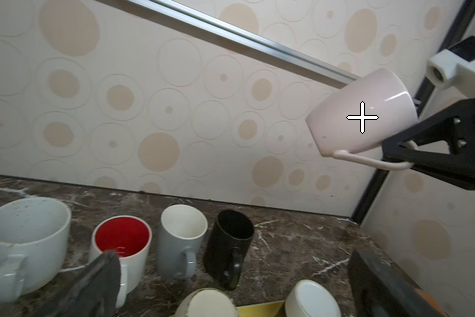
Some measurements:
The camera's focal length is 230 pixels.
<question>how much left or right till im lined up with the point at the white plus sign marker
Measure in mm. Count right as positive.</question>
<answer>+142</answer>
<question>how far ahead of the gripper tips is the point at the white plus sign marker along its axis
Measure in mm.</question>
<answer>170</answer>
